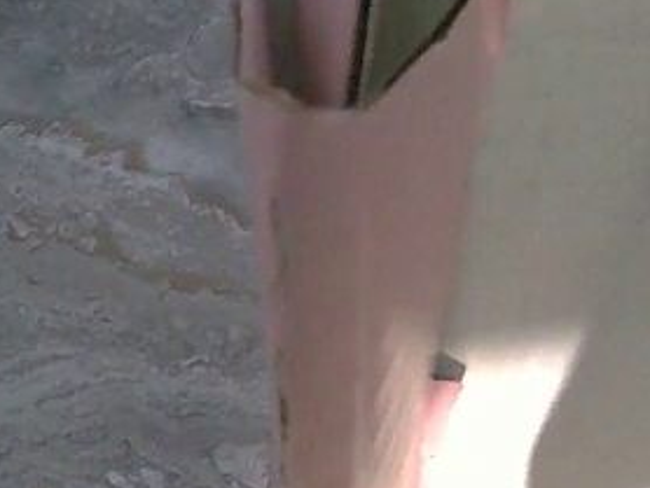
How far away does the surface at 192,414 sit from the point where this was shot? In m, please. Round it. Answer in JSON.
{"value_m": 0.16}
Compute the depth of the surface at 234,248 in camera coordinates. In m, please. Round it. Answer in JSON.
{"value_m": 0.17}
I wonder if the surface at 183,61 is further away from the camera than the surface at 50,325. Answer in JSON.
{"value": true}
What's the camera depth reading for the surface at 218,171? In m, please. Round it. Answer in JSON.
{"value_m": 0.18}
